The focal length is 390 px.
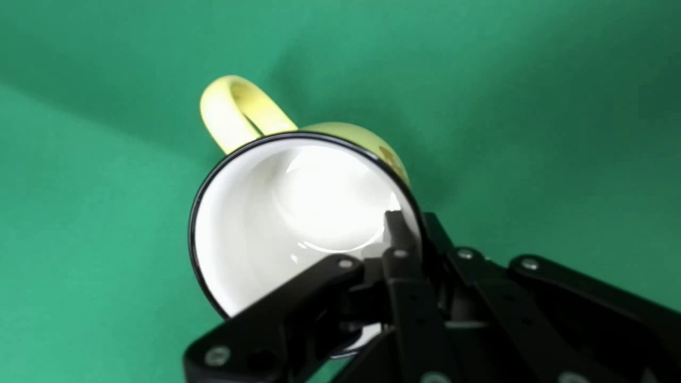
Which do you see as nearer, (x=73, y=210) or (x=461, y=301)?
(x=461, y=301)

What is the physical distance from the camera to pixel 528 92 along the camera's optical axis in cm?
21.3

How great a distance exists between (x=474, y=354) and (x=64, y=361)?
33.0 cm

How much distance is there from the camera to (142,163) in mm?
248

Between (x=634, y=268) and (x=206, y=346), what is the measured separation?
0.806ft

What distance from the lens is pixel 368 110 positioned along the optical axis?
0.22 meters

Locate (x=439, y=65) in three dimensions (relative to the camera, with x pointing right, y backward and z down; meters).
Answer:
(0.053, -0.215, -0.070)

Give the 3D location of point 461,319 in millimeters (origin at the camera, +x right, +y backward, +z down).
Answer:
(35, -117, 38)

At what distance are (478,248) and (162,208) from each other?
0.20m

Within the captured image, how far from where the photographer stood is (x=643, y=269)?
0.23m

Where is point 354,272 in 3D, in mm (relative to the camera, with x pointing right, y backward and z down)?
(3, -116, 24)

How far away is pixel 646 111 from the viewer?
0.21 meters

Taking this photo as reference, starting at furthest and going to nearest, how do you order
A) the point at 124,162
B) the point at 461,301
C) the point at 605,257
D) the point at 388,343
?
1. the point at 124,162
2. the point at 605,257
3. the point at 461,301
4. the point at 388,343

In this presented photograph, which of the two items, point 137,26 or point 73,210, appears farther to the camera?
point 73,210

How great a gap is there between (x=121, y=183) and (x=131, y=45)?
86 millimetres

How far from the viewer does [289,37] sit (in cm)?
22.0

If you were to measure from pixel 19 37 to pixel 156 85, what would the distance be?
0.09m

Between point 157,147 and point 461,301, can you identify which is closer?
point 461,301

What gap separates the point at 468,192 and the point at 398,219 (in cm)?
8.9

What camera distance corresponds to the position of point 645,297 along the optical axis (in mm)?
231

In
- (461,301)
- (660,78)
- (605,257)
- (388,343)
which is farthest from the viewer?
(605,257)

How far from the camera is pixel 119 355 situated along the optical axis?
28.7 centimetres

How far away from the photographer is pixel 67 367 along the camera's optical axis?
29.6 cm
